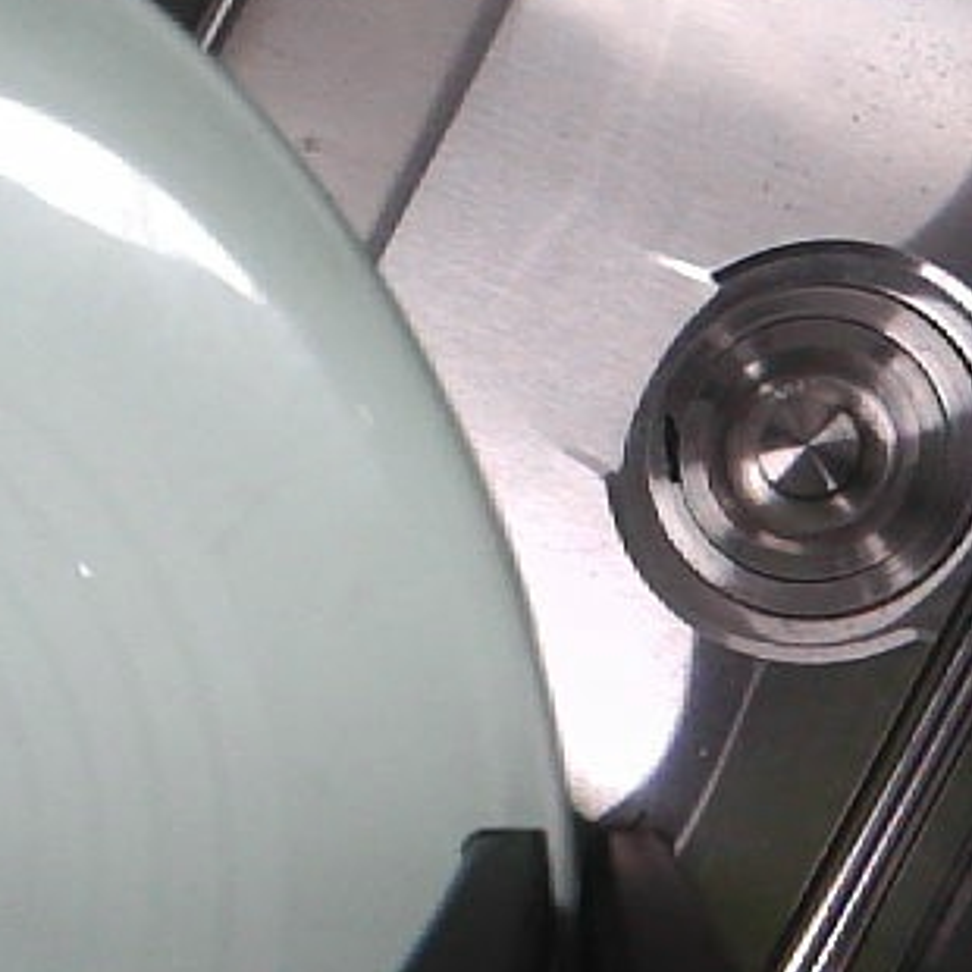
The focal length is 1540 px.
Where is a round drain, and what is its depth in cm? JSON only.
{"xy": [819, 434], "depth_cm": 49.1}
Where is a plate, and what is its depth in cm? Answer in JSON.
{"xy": [54, 675], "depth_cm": 14.5}
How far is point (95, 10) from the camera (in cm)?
12.9
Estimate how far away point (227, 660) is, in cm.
14.0
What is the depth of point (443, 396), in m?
0.131
